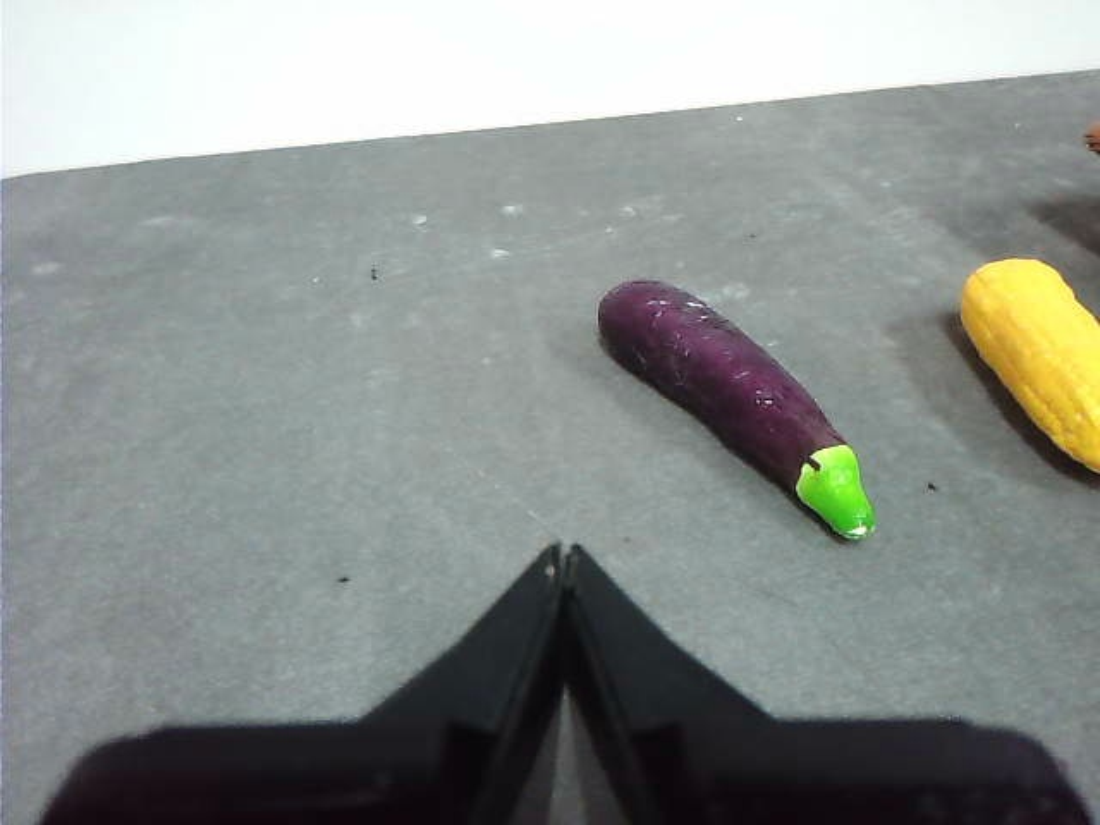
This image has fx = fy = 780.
Could you estimate how far the eggplant seen at (731, 401) is from the camera in inches?
In this image, the depth of the eggplant seen at (731, 401) is roughly 12 in.

Could you estimate how far the corn seen at (1040, 360) is from the camera in inches?
The corn seen at (1040, 360) appears at a camera distance of 12 in.

the eggplant seen at (731, 401) broader than 0.99 in
Reply YES or NO.
YES

